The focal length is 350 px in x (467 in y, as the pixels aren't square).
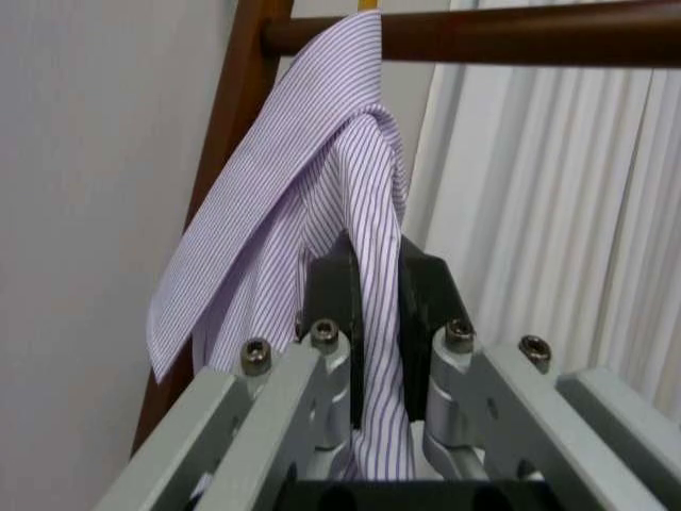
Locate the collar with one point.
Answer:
(255, 203)

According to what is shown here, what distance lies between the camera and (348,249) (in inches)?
4.91

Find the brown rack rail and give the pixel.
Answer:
[531, 35]

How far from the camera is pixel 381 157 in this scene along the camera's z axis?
0.136 metres
